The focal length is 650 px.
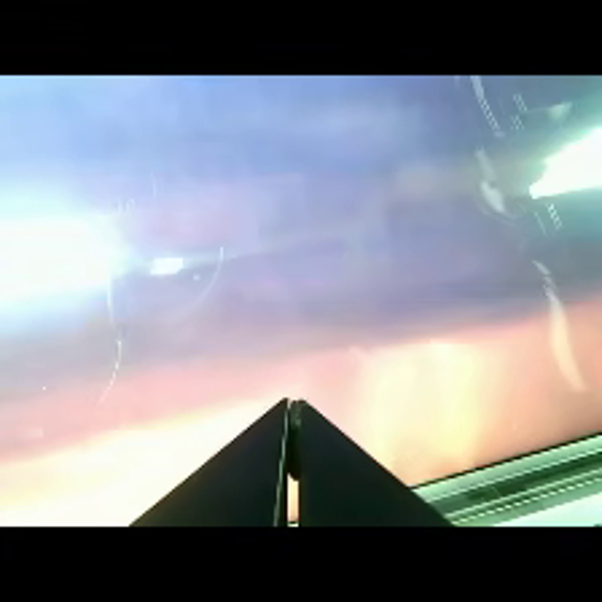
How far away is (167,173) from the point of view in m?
0.320

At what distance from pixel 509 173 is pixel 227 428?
0.215 m

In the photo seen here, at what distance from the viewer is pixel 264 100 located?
0.319 meters

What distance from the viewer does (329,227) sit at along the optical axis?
1.140 ft

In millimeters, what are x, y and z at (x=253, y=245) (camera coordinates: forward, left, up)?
(342, 14, 35)

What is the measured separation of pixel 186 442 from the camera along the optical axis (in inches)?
14.52

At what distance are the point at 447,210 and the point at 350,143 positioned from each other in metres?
0.068

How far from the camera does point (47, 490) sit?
0.358m

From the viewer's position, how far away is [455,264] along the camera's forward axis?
0.369 m

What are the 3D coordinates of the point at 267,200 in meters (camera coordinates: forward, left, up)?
(0.336, 0.007, 0.058)

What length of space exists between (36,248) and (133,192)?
0.055m

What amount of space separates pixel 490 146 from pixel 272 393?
183 mm

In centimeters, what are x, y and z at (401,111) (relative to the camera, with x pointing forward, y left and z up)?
(33.6, -6.3, 10.4)

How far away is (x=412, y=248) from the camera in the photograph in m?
0.361

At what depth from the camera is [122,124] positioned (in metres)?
0.309

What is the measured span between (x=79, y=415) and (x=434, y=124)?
0.245 m

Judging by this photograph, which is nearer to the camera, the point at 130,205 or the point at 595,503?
the point at 130,205

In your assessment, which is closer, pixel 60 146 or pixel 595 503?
pixel 60 146

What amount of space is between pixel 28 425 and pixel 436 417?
23.9cm

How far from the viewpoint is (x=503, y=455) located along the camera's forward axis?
0.424 m

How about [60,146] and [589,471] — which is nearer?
[60,146]
